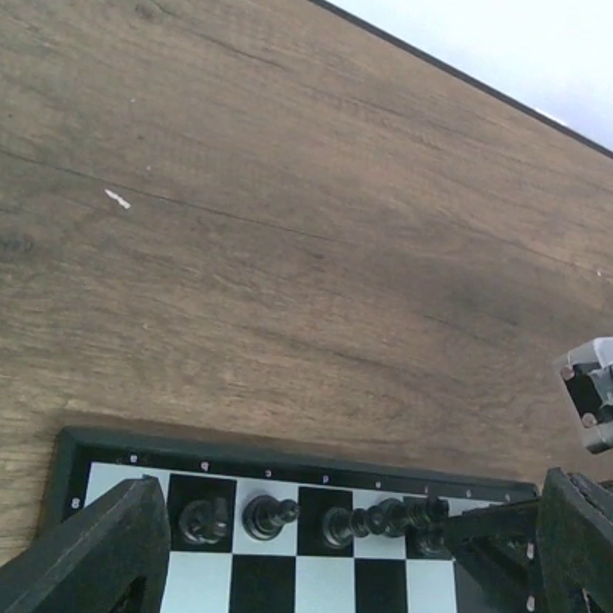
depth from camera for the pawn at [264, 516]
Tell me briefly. Measured from the camera, the pawn at [264, 516] is 267 mm away.
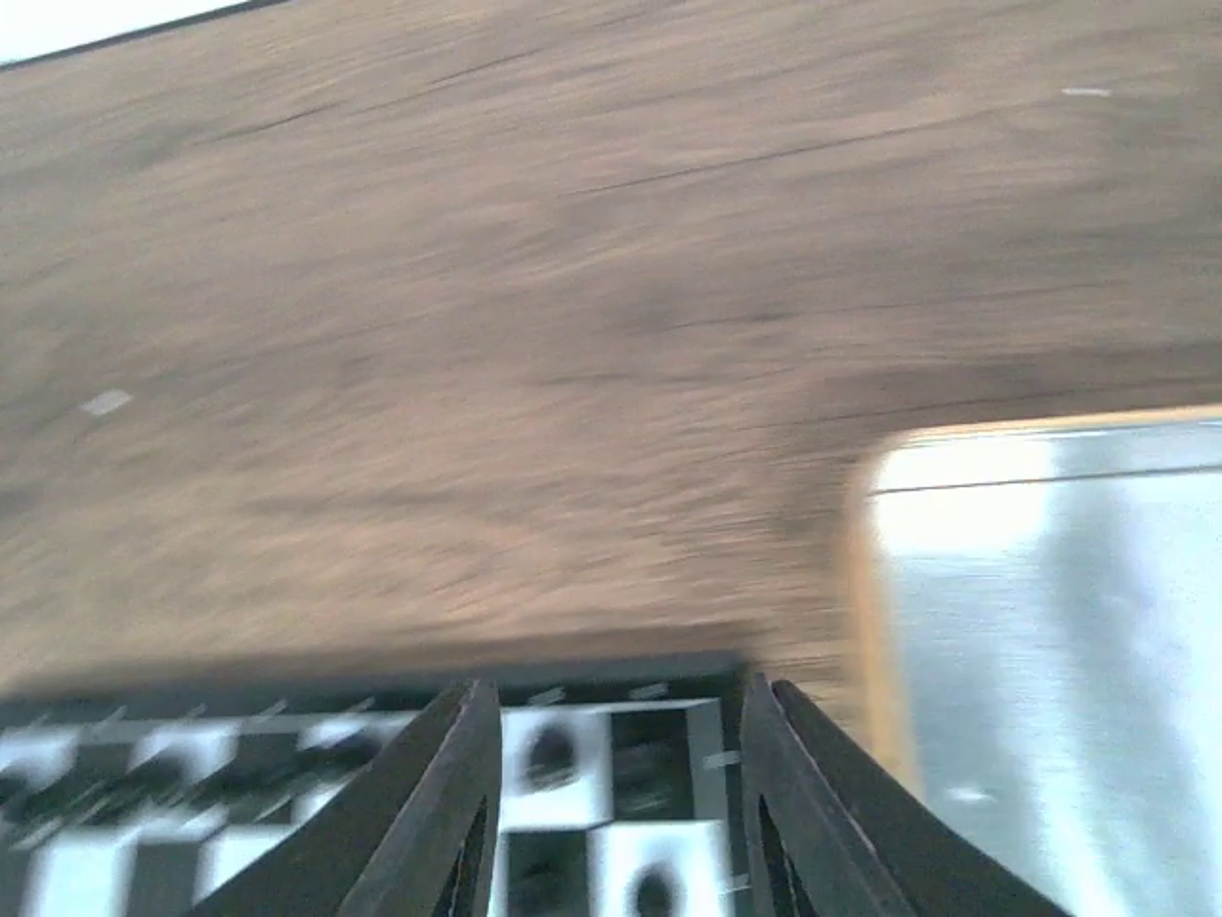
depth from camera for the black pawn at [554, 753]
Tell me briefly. Measured from the camera, the black pawn at [554, 753] is 222 mm away.
